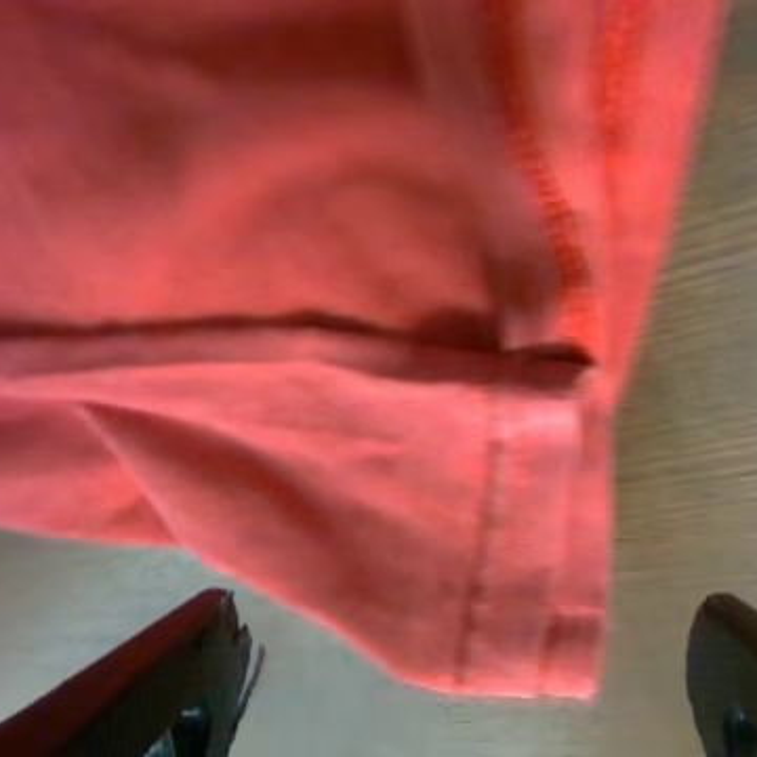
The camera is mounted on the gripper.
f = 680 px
Query: How far do I shift left or right to line up with the red fabric seen at [230, 242], in cm?
Result: left 5.7 cm
Query: how much further forward from the jaw tips to the red fabric seen at [230, 242]
Use cm.
Result: 9.0 cm
Query: Figure out if the end effector must move up or down in its own image frame to point at the red fabric seen at [230, 242].
Result: up
